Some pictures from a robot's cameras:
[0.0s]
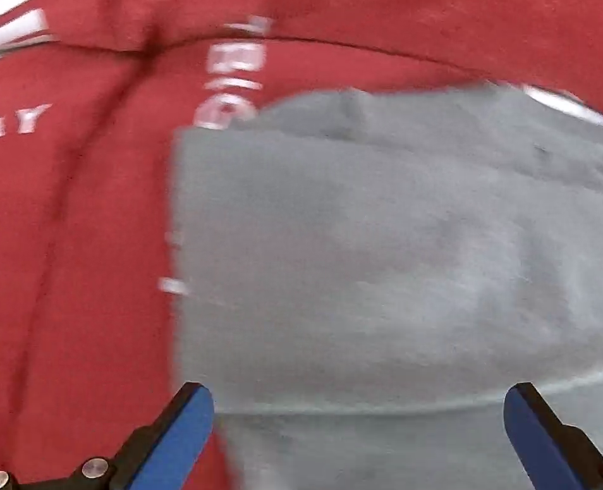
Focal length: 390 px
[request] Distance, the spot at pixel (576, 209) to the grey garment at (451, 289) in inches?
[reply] around 4.3 inches
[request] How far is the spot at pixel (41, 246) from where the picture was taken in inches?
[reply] around 8.1 inches
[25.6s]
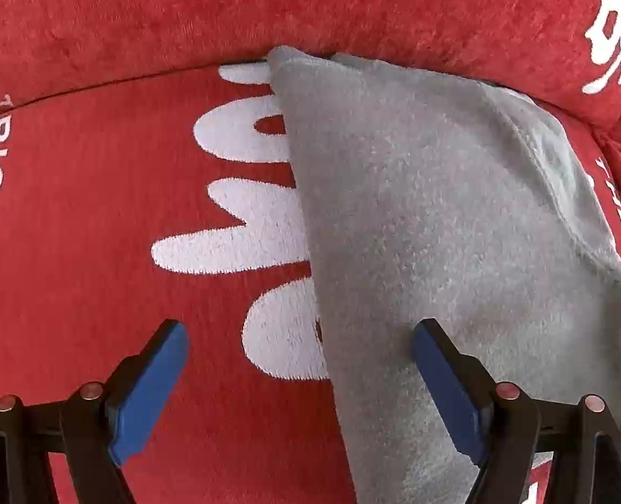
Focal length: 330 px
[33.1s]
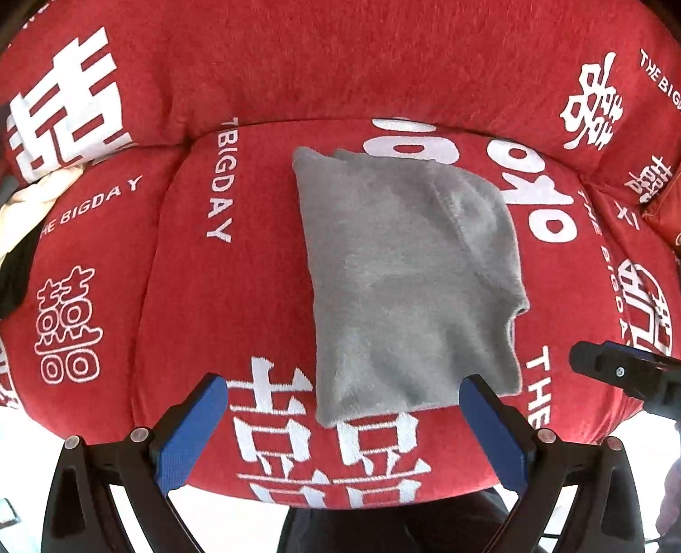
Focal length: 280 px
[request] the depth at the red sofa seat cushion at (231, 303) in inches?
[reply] around 11.0 inches
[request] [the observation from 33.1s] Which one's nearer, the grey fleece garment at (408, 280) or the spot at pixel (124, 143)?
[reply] the grey fleece garment at (408, 280)
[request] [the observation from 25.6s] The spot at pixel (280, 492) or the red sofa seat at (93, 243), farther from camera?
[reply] the red sofa seat at (93, 243)
